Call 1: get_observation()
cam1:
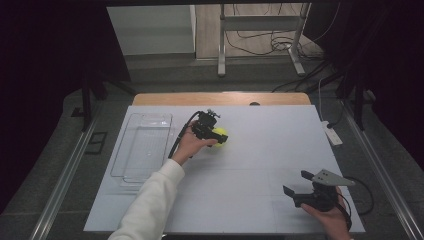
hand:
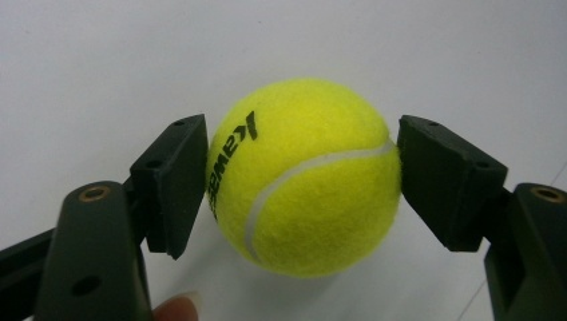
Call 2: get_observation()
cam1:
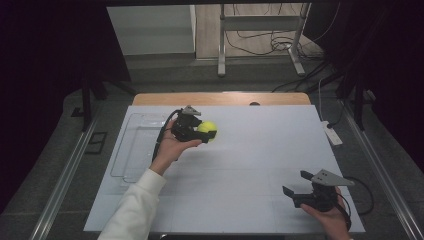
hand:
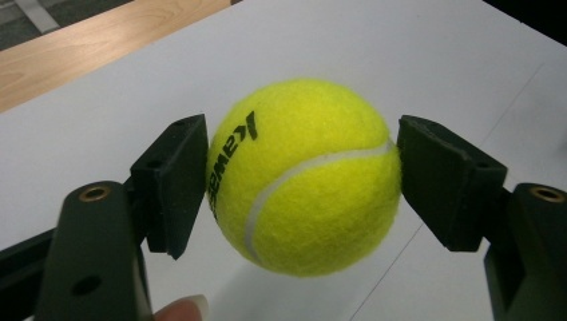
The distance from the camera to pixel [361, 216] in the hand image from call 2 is 7.3 cm.
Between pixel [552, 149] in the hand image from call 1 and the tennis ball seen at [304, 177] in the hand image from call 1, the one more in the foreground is the tennis ball seen at [304, 177] in the hand image from call 1.
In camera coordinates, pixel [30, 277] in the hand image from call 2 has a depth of 6.3 cm.
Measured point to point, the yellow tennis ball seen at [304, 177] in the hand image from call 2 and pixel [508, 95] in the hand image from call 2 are 36.0 cm apart.
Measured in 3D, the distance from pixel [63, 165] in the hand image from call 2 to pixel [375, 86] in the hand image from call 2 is 28.6 cm.
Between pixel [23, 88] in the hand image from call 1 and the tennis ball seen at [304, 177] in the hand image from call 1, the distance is 16.4 cm.
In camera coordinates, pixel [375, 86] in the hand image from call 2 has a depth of 29.9 cm.
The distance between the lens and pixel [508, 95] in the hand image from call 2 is 31.9 cm.
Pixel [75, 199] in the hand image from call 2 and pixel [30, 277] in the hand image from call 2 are 1.8 cm apart.
